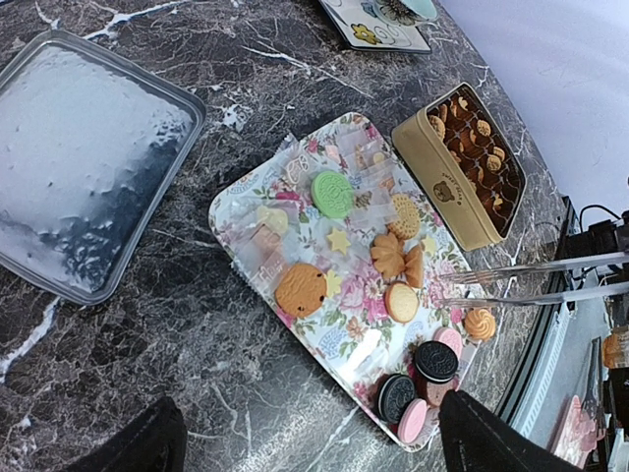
Q1. Calculate the gripper-frame translation, excluding approach, that aligns the gripper with the green cookie at x=332, y=192.
A1. 2.0 cm right, 0.3 cm up

Q2. distance camera the tan cookie at x=300, y=294
A2. 25.5 cm

Q3. Report fingertip-to-gold tin at x=475, y=189 range.
A3. 36.5 cm

Q4. What left-right shift would put the TCP in line with the flowery tray at x=350, y=329?
A4. 3.4 cm right

Q5. Along the direction of approach, how far does the green cookie at x=332, y=192 lie ahead of the tips?
A5. 22.5 cm

Q6. How far ahead of your fingertips is the flowery tray at x=350, y=329, counting only the way the gripper faces?
A6. 16.0 cm

Q7. Relative to my fingertips, how far to the side is the tan cookie at x=300, y=294?
A7. 0.8 cm left

